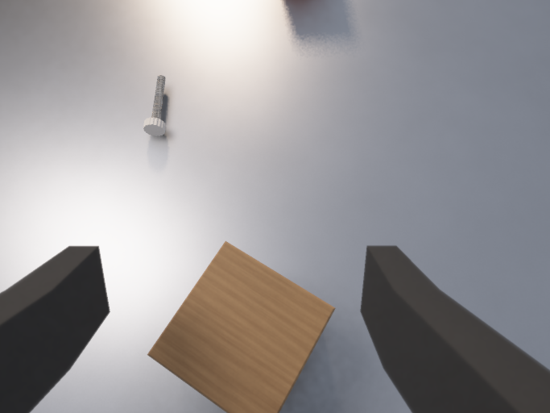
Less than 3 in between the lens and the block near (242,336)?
no
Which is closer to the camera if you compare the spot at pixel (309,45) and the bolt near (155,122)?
the bolt near (155,122)
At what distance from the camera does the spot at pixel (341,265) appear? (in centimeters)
18.3 cm
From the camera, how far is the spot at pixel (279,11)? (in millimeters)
250 mm
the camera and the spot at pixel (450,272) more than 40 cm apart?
no
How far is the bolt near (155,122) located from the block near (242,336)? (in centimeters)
13.3 cm
